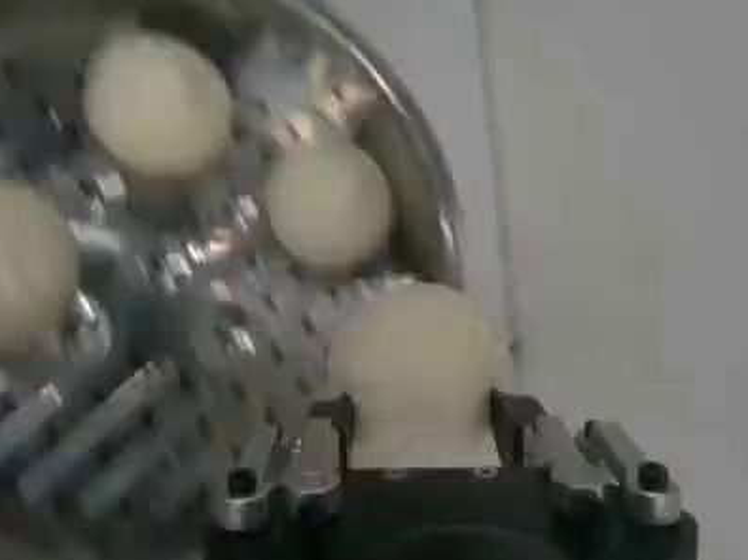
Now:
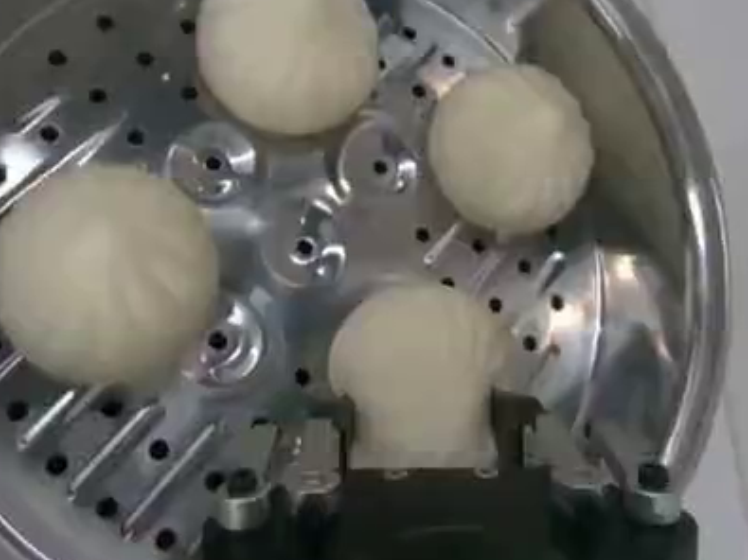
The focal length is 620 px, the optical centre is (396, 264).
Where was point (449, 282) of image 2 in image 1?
[270, 301]
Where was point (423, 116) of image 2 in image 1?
[267, 175]
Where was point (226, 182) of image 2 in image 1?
[104, 205]
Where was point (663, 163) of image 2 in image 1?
[438, 222]
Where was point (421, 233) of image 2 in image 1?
[252, 261]
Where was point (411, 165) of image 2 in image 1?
[253, 209]
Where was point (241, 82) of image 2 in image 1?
[124, 130]
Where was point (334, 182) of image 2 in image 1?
[194, 214]
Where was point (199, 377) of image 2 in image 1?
[62, 353]
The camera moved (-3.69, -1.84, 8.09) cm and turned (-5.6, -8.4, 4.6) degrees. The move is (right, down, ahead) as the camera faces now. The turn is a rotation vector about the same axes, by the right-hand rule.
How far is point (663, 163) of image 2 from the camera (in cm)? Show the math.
Match in image 1: (438, 222)
Lens distortion: small
Corrected for the turn = (438, 222) rotated by (5.6, 8.4, -4.6) degrees = (526, 152)
Parallax in x = 526 − 663 = -137 px
Pixels from centre = 526 − 396 = 130 px
Depth = (focal length × move right − pixels from centre × move ahead) ÷ parallax = (620 × (-3.69) − 130 × 8.09) ÷ (-137) = (-2287.8 − 1051.7) ÷ (-137) = -3339.5 ÷ (-137) = 24.4 cm
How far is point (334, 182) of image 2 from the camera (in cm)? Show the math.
Match in image 1: (194, 214)
Lens distortion: small
Corrected for the turn = (194, 214) rotated by (5.6, 8.4, -4.6) degrees = (283, 168)
Parallax in x = 283 − 334 = -51 px
Pixels from centre = 283 − 396 = -113 px
Depth = (focal length × move right − pixels from centre × move ahead) ÷ parallax = (620 × (-3.69) − (-113) × 8.09) ÷ (-51) = (-2287.8 − (-914.17)) ÷ (-51) = -1373.63 ÷ (-51) = 26.9 cm
